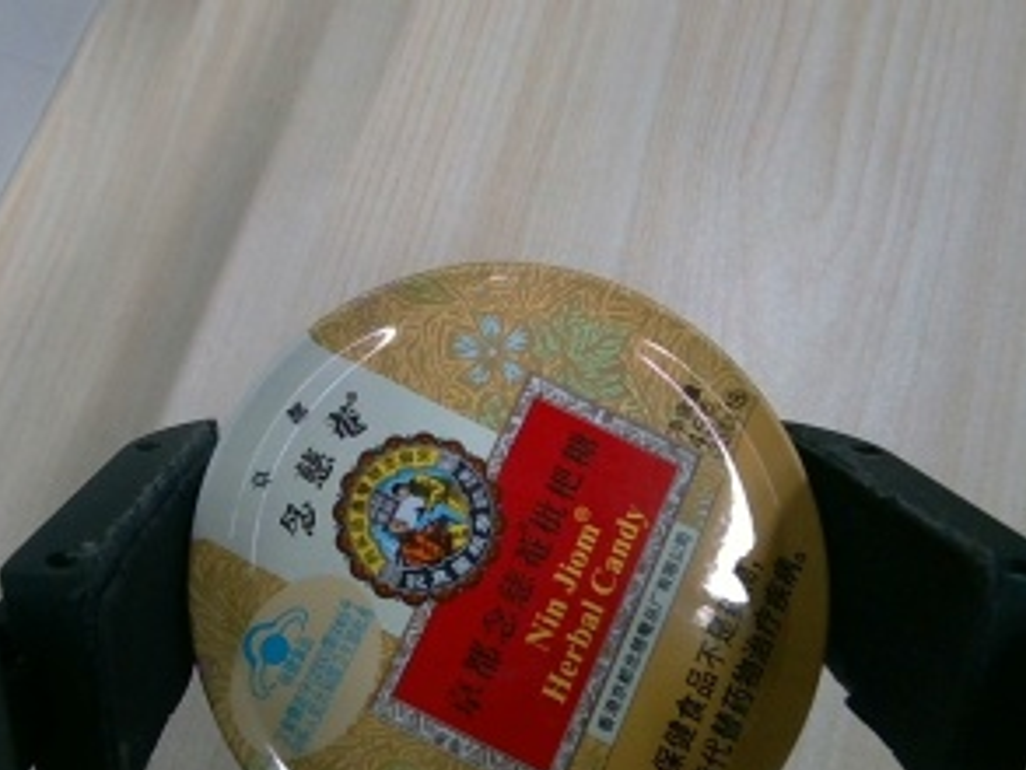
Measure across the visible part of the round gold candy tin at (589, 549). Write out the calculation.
Actual size ≈ 6.6 cm
Opposite edges: (194, 549), (821, 549)
Size in the image = 821 - 194 = 627 px
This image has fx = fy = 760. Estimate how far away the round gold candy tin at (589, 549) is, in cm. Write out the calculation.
Depth = focal length · actual size / size in the image = 760 · 6.6 / 627 = 8.0 cm
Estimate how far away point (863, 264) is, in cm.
15.4
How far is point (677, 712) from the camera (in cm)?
7.7
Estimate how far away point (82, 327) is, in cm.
14.4
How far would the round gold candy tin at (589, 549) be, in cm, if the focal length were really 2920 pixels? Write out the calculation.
Depth = focal length · actual size / size in the image = 2920 · 6.6 / 627 = 30.7 cm
